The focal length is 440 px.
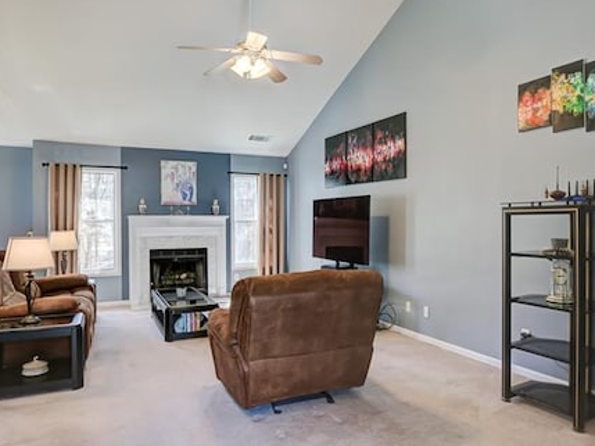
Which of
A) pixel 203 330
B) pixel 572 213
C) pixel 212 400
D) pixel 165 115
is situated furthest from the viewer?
pixel 165 115

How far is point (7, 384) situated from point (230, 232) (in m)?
4.62

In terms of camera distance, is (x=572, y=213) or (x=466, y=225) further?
(x=466, y=225)

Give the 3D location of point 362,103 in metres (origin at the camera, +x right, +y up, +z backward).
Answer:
(0.88, 1.59, -5.81)

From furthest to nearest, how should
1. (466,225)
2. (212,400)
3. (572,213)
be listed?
(466,225) → (212,400) → (572,213)

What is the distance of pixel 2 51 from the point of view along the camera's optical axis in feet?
16.0

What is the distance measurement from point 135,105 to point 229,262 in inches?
119

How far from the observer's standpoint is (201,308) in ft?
17.2

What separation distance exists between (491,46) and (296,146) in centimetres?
425

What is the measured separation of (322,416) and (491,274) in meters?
2.04

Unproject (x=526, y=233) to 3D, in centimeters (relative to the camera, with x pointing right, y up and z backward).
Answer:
(195, -9, -362)

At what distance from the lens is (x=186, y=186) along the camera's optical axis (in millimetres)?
7638

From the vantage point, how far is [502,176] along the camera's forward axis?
3828 millimetres

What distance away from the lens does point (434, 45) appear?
4584mm

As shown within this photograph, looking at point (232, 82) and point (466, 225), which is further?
point (232, 82)

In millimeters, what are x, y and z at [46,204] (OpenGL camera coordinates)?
(-3636, 273, -6825)

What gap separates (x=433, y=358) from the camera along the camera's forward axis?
13.6ft

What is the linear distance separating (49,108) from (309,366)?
5.08 m

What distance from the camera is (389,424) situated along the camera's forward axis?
283 centimetres

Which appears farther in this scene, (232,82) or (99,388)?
(232,82)

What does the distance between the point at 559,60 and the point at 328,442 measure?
3.29m

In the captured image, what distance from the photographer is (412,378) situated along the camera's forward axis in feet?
11.9

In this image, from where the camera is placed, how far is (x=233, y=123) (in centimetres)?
686
